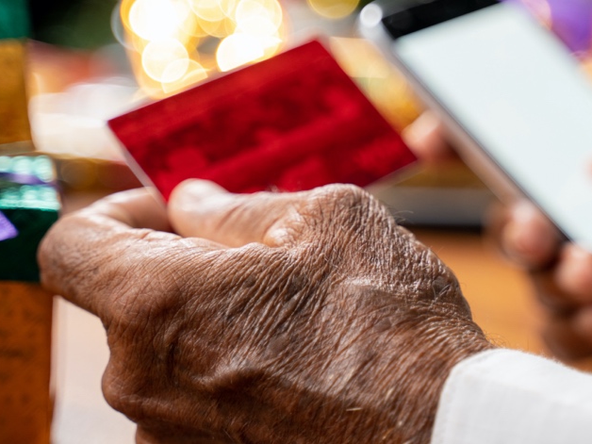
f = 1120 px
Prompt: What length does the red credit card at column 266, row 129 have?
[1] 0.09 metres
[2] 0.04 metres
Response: [1] 0.09 metres

